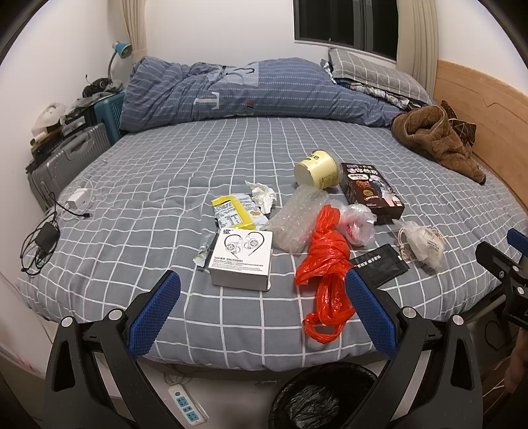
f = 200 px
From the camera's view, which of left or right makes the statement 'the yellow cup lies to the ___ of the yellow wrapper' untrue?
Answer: left
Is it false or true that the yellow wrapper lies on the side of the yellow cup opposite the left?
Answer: false
